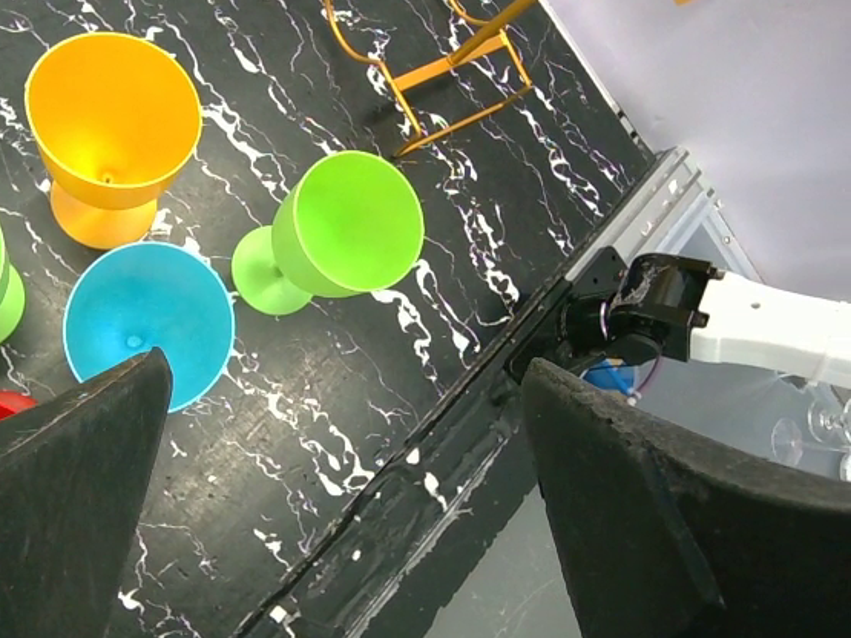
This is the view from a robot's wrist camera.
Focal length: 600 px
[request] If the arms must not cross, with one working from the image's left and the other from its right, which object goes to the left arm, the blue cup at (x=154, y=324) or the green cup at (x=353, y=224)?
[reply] The blue cup.
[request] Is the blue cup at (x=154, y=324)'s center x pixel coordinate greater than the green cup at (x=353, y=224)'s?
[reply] No.
